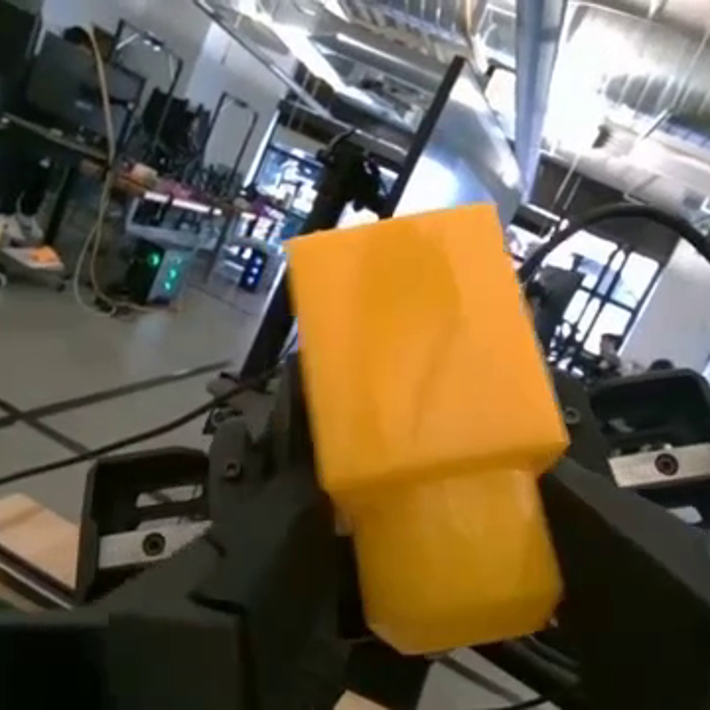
Is the brick's width under 2.2 inches? Yes.
Please tell me the depth of the brick as seen from the camera. [inches] 3 inches.
